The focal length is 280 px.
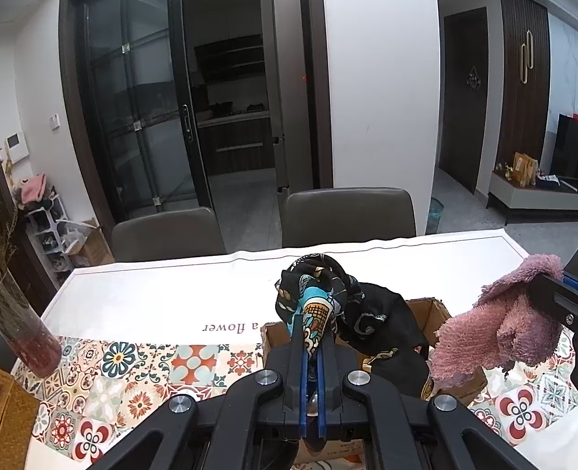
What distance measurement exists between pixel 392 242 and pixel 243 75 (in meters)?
3.35

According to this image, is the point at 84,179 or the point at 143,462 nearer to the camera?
the point at 143,462

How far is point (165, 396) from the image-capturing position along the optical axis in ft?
1.30

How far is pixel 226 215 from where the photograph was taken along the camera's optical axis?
2.58 m

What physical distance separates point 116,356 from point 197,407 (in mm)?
574

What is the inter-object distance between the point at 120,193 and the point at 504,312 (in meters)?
2.06

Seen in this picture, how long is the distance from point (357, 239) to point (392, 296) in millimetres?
589

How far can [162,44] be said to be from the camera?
1.18 m

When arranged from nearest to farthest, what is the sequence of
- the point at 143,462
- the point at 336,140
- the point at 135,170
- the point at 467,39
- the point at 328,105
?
the point at 143,462 → the point at 328,105 → the point at 336,140 → the point at 135,170 → the point at 467,39

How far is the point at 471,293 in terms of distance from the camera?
0.52m

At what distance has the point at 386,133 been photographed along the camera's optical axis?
1340 millimetres

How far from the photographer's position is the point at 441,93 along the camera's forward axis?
9.728 feet

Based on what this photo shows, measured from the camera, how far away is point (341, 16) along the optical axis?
3.335ft

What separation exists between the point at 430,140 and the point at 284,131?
0.85 metres

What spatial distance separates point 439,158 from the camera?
10.916 ft

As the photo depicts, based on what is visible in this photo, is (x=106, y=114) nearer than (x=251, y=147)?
Yes

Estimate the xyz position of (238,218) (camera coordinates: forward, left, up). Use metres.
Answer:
(2.495, 0.459, 0.151)

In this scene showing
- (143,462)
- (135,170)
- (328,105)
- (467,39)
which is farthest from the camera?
(467,39)

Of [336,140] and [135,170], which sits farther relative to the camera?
[135,170]

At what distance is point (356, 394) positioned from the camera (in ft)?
0.23

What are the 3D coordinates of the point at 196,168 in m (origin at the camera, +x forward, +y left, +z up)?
(1.556, 0.545, 0.391)

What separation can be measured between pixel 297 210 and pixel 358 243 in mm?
191

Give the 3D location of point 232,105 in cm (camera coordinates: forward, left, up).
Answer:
(336.3, 76.3, 171.0)
